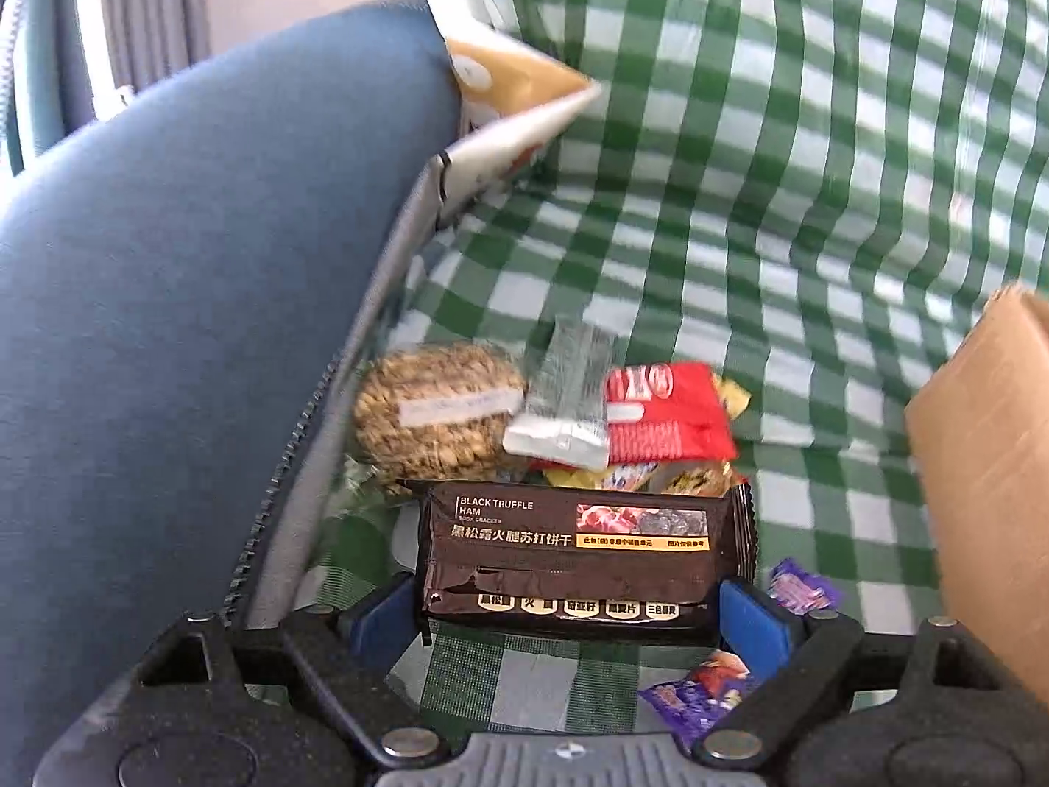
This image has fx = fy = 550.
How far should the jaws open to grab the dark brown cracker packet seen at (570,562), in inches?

1.5 in wide.

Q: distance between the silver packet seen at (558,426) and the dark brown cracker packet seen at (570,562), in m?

Estimated: 0.082 m.

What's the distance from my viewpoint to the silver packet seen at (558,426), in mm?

210 mm.

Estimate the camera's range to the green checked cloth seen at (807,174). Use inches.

It's 14.6 in away.

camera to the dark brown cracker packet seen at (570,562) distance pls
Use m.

The camera is 0.137 m from the dark brown cracker packet seen at (570,562).

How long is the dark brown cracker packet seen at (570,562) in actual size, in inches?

around 3.5 in

